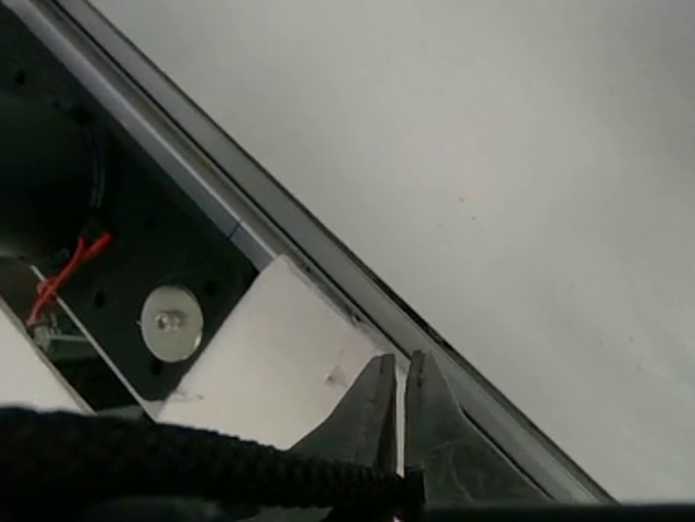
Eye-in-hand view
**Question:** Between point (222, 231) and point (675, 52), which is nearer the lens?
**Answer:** point (675, 52)

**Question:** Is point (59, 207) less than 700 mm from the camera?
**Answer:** yes

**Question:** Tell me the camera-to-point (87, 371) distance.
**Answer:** about 331 mm

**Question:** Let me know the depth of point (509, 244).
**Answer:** about 229 mm

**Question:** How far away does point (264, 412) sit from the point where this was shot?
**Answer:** about 270 mm

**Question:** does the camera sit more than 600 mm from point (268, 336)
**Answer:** no

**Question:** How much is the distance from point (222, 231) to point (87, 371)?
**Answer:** about 100 mm

